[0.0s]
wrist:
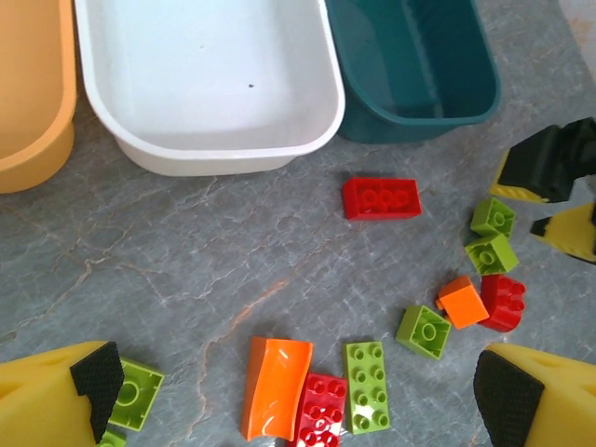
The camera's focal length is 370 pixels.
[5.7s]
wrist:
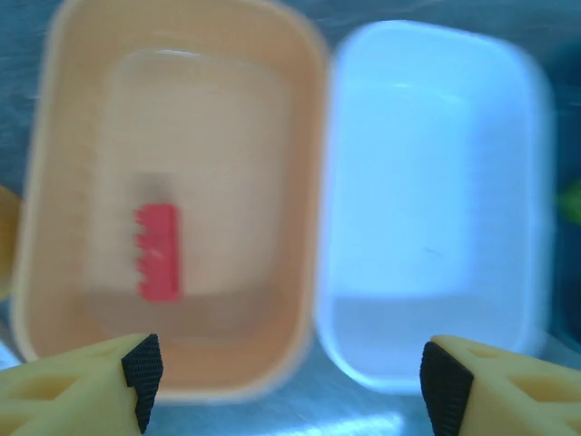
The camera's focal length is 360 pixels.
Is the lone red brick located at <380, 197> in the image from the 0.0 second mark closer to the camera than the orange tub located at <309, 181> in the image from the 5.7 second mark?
no
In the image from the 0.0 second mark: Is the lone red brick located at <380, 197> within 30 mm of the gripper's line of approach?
no
